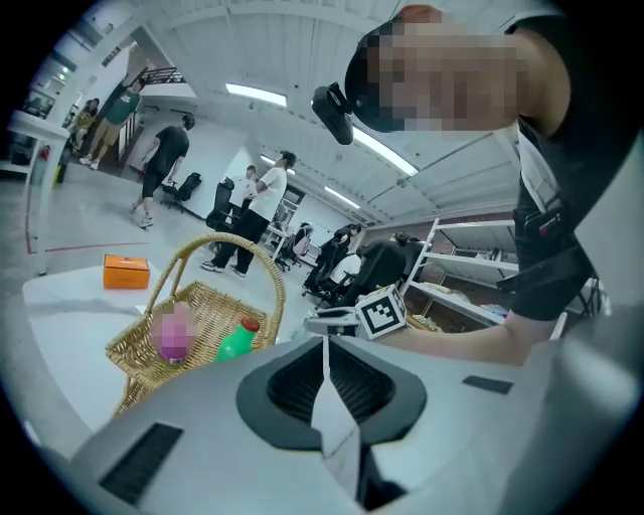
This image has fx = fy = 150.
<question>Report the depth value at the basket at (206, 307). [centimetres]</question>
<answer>21.5 cm.</answer>
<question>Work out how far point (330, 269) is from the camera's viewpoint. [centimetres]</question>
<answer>232.5 cm.</answer>
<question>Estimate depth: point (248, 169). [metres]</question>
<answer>2.906 m.</answer>
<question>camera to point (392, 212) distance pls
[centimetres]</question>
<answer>427.0 cm.</answer>
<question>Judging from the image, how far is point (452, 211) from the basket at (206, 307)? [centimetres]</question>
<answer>325.5 cm.</answer>
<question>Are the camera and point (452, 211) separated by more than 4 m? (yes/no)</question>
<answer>No.</answer>
